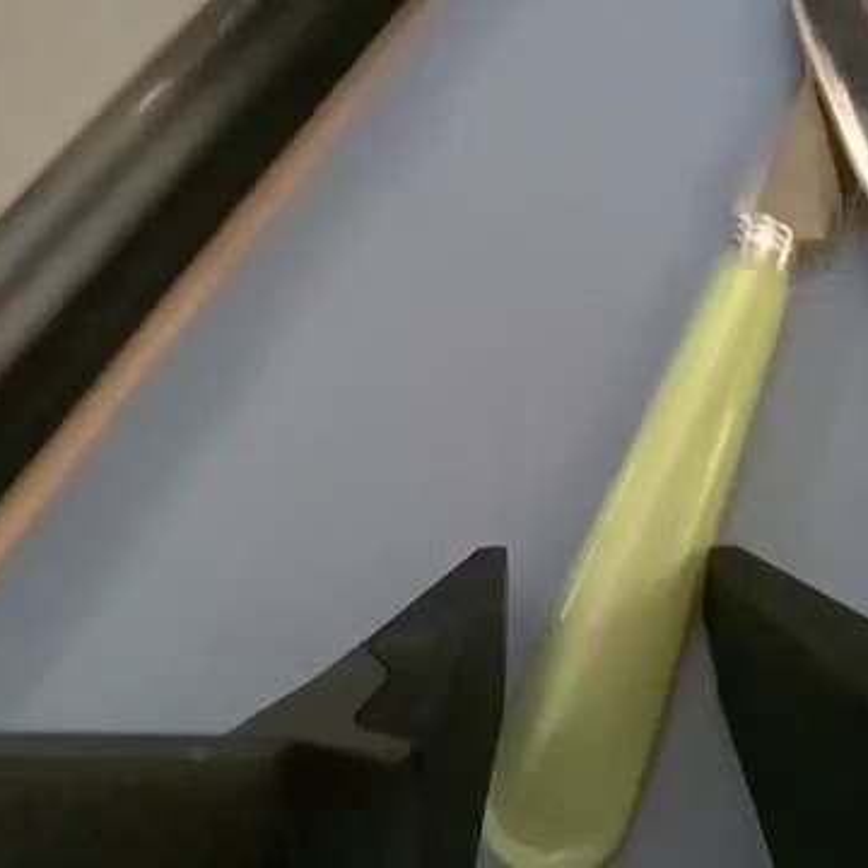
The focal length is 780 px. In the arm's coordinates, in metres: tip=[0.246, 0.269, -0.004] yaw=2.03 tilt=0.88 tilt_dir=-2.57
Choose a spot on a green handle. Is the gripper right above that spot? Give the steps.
Green handle: pixel (584, 700)
Going straight down, the gripper lands at: (604, 578)
Offset right in the picture ≈ -0.004 m
Offset up in the picture ≈ -0.016 m
Picture right, in the arm's axes = (cos(yaw), sin(yaw)) = (cos(2.03), sin(2.03)) = (-0.443, 0.896)
Picture up, in the arm's axes = (-sin(yaw), cos(yaw)) = (-0.896, -0.443)
Move = offset right * picture right + offset up * picture up = -0.004 * (-0.443, 0.896) + (-0.016) * (-0.896, -0.443) = (0.016, 0.004) m
New position = tip + move = (0.246, 0.269) + (0.016, 0.004) = (0.262, 0.273) m
Length of the move = sqrt(0.016^2 + 0.004^2) = 0.016 m
Lined up (within 0.02 m)? 0.016 < 0.02, so yes
